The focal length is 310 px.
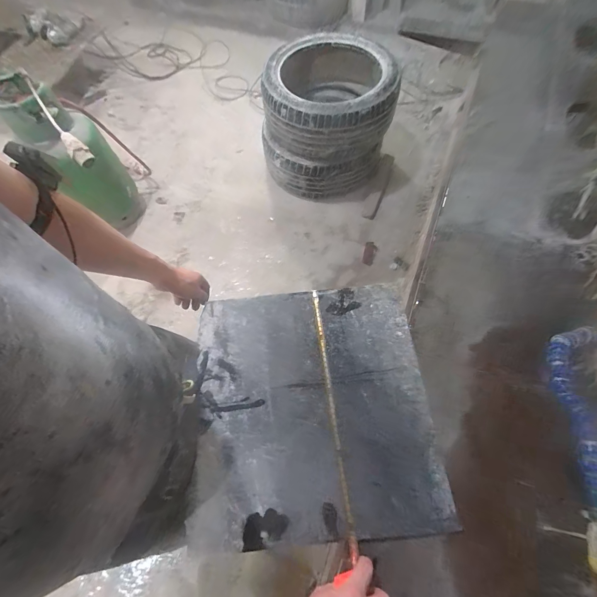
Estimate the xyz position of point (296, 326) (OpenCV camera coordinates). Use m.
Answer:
(-0.004, 0.054, 0.599)

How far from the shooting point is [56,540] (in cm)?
20.2

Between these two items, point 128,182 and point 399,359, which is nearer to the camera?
point 399,359

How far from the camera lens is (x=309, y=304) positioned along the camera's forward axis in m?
0.61

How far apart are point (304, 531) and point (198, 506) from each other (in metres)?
0.17

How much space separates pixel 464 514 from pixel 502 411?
0.17m

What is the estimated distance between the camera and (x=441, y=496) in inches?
18.47

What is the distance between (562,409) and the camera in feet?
1.58

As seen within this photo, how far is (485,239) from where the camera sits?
67.5 cm

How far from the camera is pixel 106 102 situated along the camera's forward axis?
7.113ft

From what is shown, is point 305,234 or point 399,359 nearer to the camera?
point 399,359

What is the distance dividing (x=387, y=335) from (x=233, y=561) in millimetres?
1036

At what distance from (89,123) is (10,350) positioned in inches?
64.14

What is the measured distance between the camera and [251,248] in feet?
5.28

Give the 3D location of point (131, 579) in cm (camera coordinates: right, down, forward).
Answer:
(-57.2, 96.5, 104.7)

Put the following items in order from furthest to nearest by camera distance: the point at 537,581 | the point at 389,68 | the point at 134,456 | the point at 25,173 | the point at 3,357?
the point at 389,68 > the point at 537,581 > the point at 25,173 > the point at 134,456 > the point at 3,357

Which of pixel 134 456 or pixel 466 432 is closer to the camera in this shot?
pixel 134 456

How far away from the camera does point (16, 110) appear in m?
1.05

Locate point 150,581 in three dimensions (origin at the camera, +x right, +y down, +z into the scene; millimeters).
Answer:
(-507, 970, 1045)

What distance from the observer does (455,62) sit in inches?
72.84

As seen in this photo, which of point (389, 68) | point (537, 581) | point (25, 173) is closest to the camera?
point (25, 173)

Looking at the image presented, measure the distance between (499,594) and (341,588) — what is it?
243 millimetres

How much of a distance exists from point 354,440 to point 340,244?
121.3 centimetres
